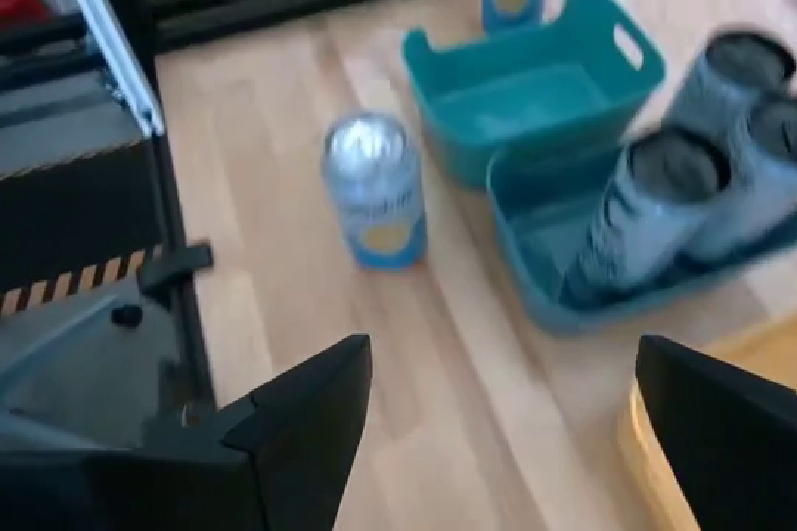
In this image, how far are the gripper's fingertips from the silver-and-blue soda can? Use cm. Tell me briefly.
Around 22 cm to the silver-and-blue soda can.
